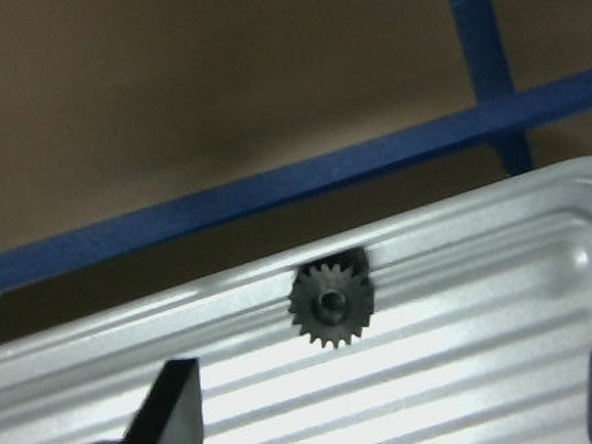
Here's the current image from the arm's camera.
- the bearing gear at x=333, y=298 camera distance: 161 mm.
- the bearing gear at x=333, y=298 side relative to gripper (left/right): Left.
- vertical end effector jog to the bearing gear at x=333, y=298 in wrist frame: Up 17 mm.
